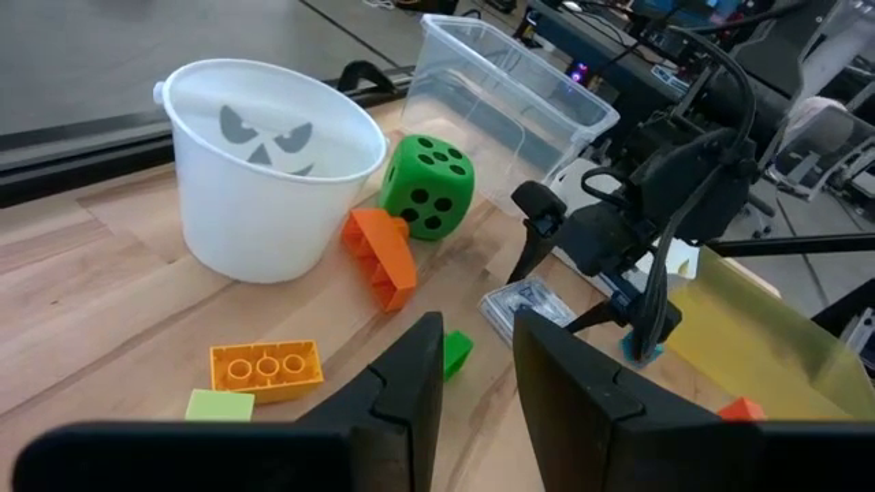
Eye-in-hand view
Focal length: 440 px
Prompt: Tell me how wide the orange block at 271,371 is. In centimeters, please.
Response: Approx. 3.6 cm

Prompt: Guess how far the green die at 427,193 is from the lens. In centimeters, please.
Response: Approx. 42.8 cm

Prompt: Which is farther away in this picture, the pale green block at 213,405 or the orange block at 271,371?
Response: The orange block

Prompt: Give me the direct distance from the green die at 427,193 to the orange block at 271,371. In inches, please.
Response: Approx. 8.7 in

